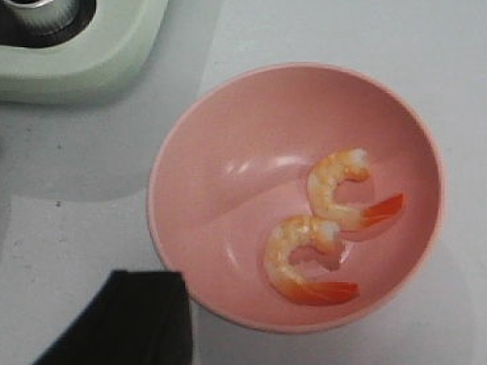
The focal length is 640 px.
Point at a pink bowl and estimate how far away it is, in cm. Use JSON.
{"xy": [231, 166], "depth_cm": 33.7}
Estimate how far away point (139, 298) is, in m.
0.096
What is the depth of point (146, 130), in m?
0.377
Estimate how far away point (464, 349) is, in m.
0.315
